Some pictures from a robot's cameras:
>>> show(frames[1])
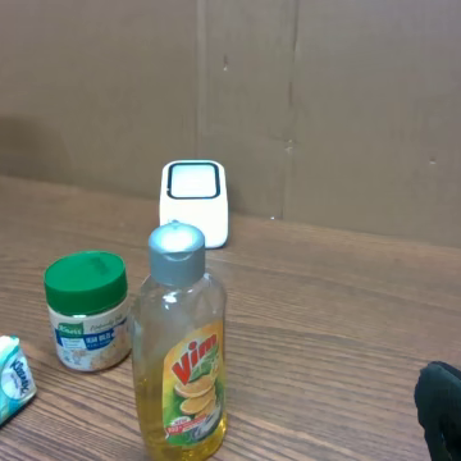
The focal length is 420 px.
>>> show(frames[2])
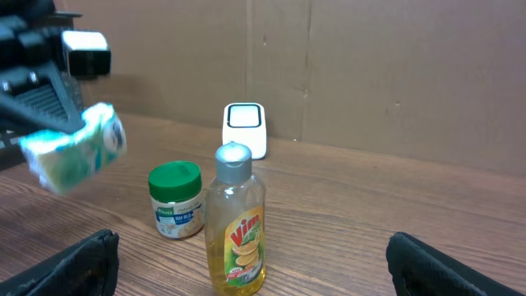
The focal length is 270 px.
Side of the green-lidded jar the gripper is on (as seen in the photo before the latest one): right
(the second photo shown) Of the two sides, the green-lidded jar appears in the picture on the left.
